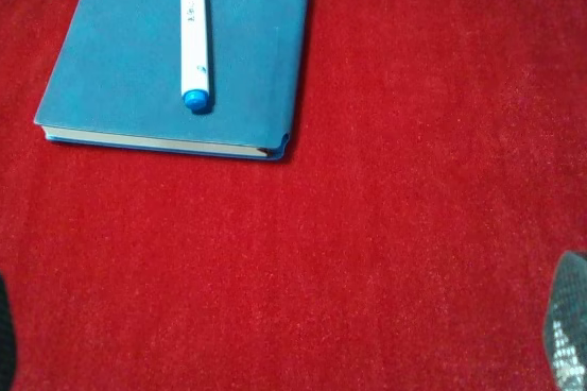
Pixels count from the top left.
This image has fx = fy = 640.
**Question:** How far must I translate sideways so my jaws align with the notebook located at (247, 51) in centimeters?
**Answer:** The sideways correction needed to align the end effector with the notebook is 0.5 centimetres left.

**Question:** In the direction the fingers point, how far is the notebook ahead of the jaws in centimeters?
**Answer:** For the fingertips to be even with the notebook, the arm must advance 29.7 centimetres.

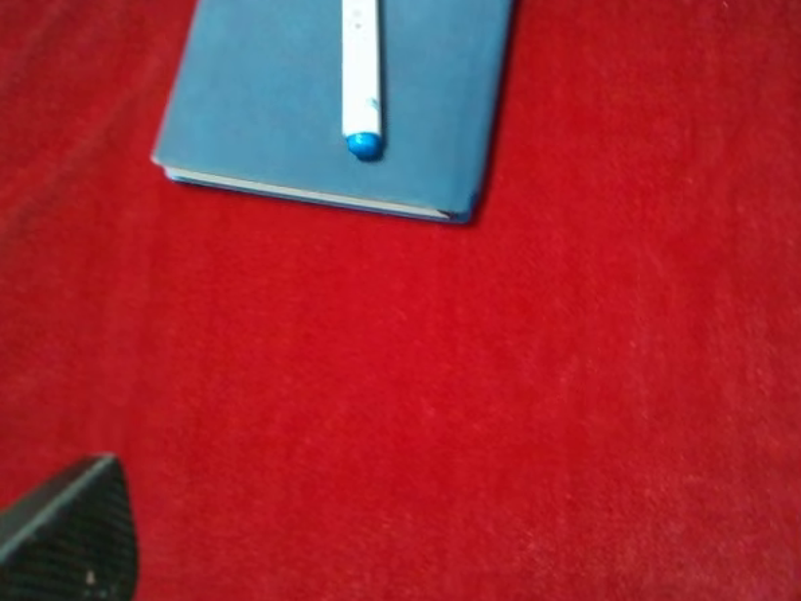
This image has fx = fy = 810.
**Question:** How far must I translate sideways so my jaws align with the notebook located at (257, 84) in centimeters?
**Answer:** The sideways correction needed to align the end effector with the notebook is 8.8 centimetres left.

**Question:** In the direction the fingers point, how far is the notebook ahead of the jaws in centimeters?
**Answer:** For the fingertips to be even with the notebook, the arm must advance 29.9 centimetres.

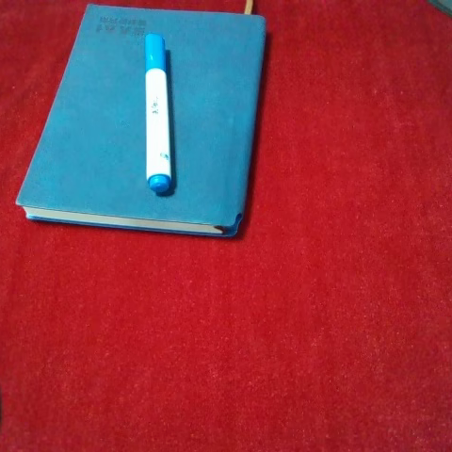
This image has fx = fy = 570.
**Question:** How far must I translate sideways so my jaws align with the notebook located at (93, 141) in centimeters?
**Answer:** The sideways correction needed to align the end effector with the notebook is 8.5 centimetres left.

**Question:** In the direction the fingers point, how far is the notebook ahead of the jaws in centimeters?
**Answer:** For the fingertips to be even with the notebook, the arm must advance 29.9 centimetres.

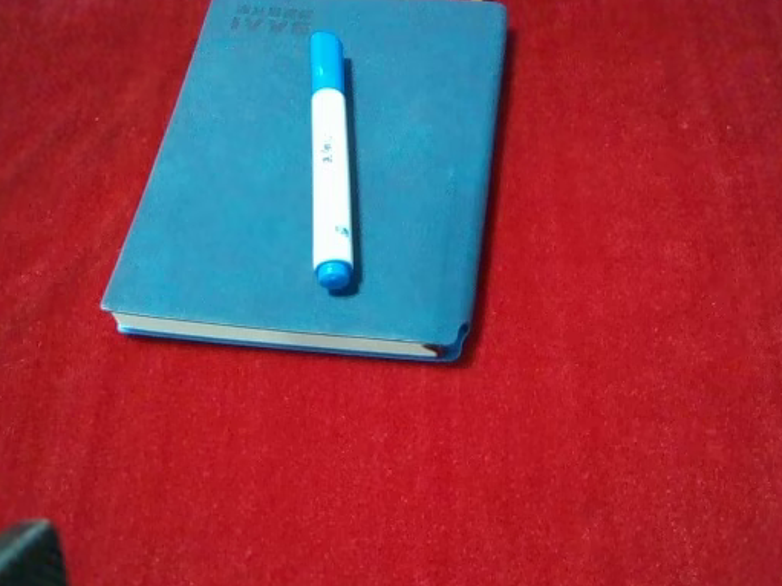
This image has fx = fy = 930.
**Question:** In the direction the fingers point, how far is the cover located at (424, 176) ahead of the jaws in centimeters?
**Answer:** For the fingertips to be even with the cover, the arm must advance 31.1 centimetres.

